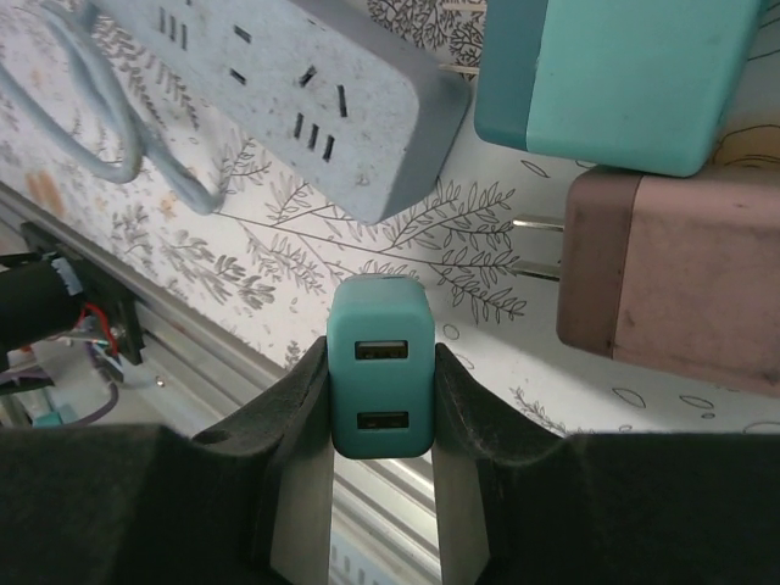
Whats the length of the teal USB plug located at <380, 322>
~4.9 centimetres

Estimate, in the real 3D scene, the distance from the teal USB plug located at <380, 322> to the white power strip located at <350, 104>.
~5.7 centimetres

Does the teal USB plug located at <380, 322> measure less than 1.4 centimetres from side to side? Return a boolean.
false

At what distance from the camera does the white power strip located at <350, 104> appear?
~12.3 centimetres

